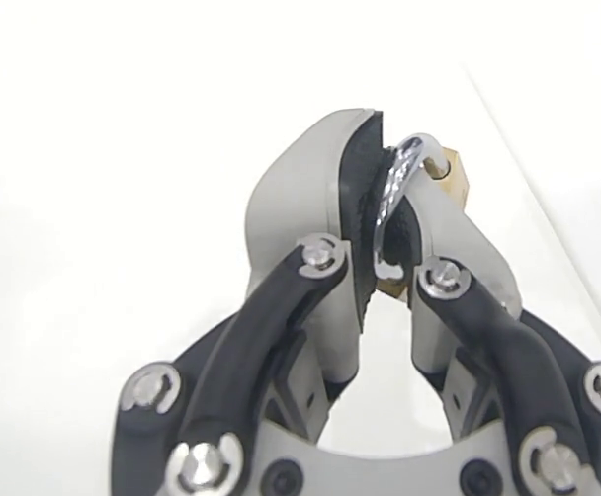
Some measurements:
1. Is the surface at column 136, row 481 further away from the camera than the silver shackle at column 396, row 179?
No.
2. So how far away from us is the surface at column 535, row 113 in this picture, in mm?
239mm.
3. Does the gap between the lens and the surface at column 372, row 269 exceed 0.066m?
Yes.
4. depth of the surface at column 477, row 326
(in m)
I'd say 0.077m.
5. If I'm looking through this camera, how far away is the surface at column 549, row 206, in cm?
23.4cm or so.
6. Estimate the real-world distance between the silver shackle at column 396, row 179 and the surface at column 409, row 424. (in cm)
That's roughly 16.8cm.
